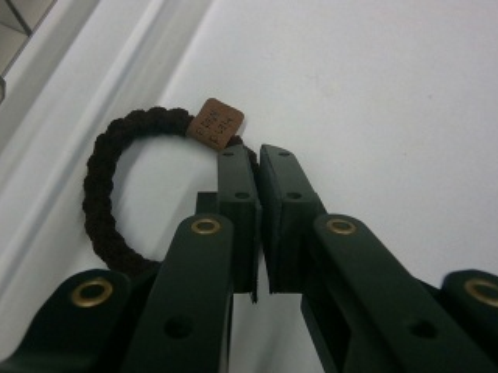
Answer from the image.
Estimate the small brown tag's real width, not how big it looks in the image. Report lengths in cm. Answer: 1.4 cm
